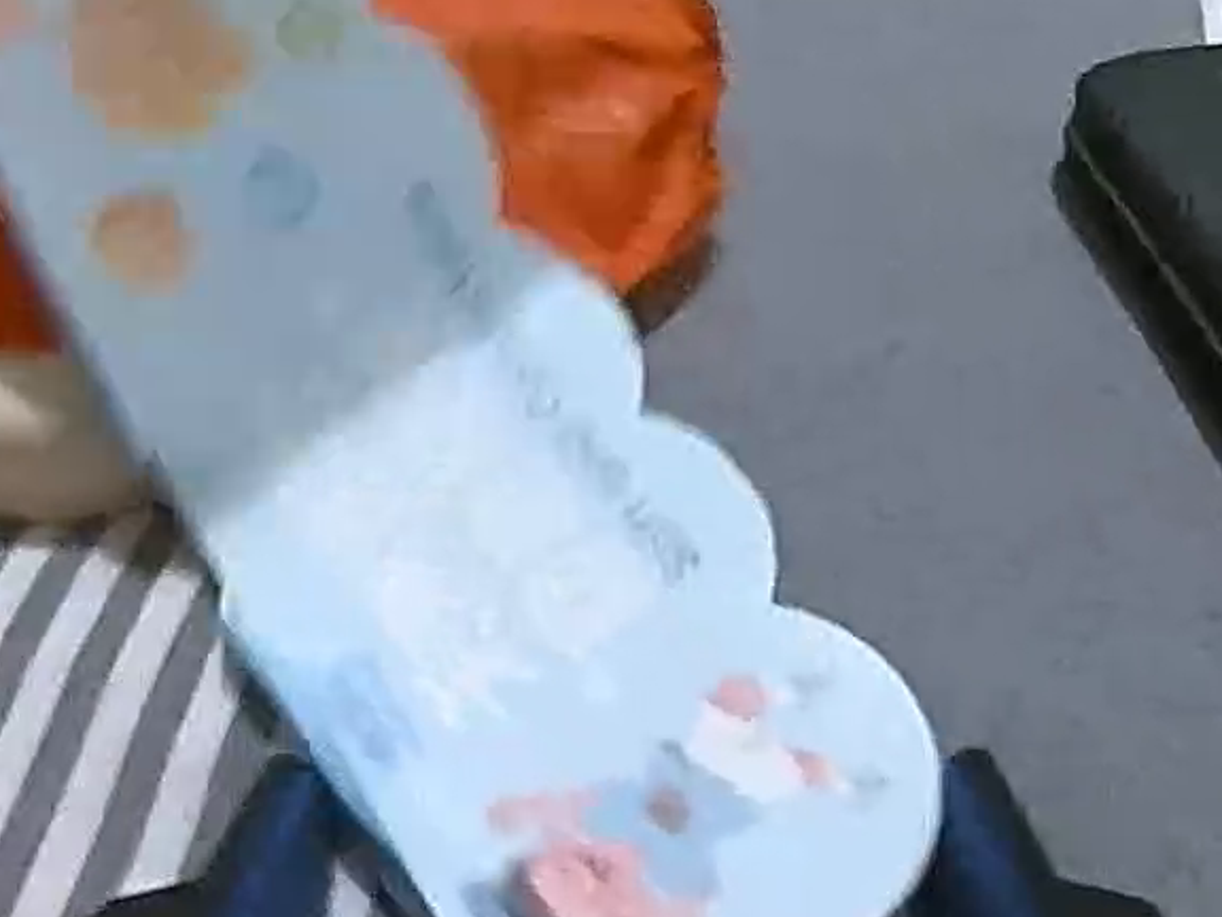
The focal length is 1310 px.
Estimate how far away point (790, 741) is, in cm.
11.9
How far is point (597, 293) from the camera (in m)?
0.150
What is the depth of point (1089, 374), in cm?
16.1
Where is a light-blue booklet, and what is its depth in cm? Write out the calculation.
Location: (448, 487)
Edge pixels: (205, 563), (609, 297)
Apparent span = √((609 − 205)² + (563 − 297)²) = 484 px
Actual span ≈ 5.4 cm
Distance = focal length × actual span / apparent span = 1310 × 5.4 / 484 = 14.6 cm
